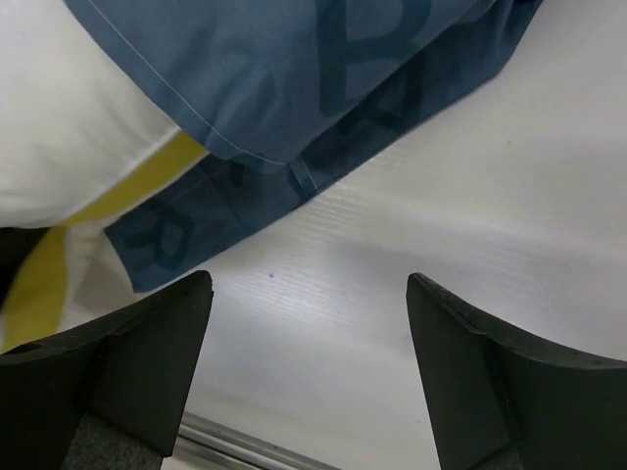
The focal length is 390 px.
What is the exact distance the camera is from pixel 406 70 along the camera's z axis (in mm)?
208

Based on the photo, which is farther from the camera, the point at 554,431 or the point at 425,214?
the point at 425,214

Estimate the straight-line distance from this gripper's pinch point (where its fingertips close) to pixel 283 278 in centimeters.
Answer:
11.8

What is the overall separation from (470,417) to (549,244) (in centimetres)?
16.4

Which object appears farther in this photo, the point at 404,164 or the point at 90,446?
the point at 404,164

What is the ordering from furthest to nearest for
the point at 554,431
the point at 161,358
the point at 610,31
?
the point at 610,31 → the point at 161,358 → the point at 554,431

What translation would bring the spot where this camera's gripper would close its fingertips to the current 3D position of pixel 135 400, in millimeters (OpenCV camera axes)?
(-38, 21, -59)

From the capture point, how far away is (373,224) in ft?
0.788

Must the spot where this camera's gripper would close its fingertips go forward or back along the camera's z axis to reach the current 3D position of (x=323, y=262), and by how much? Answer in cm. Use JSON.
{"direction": "forward", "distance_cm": 10.5}

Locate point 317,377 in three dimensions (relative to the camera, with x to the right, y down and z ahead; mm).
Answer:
(-3, 103, 271)

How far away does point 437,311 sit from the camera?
110mm

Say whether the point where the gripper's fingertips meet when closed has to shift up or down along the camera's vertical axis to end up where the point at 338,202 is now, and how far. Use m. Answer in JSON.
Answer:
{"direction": "up", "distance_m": 0.038}

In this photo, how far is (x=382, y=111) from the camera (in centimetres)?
22.0

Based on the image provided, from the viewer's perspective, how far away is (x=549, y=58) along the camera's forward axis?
0.650ft

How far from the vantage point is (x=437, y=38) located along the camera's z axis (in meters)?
0.198

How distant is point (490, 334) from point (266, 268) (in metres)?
0.196

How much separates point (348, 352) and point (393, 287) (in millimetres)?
57

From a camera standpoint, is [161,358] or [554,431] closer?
[554,431]

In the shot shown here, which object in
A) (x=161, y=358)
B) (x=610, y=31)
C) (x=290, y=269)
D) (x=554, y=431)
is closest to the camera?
(x=554, y=431)

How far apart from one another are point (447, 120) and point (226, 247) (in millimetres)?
165

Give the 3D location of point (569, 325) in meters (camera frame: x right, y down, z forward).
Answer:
(0.143, 0.054, 0.220)

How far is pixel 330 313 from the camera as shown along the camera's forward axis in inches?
10.20

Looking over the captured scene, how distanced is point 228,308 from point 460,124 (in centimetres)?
19.8

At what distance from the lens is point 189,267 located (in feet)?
0.917

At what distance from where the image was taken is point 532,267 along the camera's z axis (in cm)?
22.0

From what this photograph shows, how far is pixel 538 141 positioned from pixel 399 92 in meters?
0.080

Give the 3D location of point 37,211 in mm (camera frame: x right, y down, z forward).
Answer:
(-139, -10, 185)
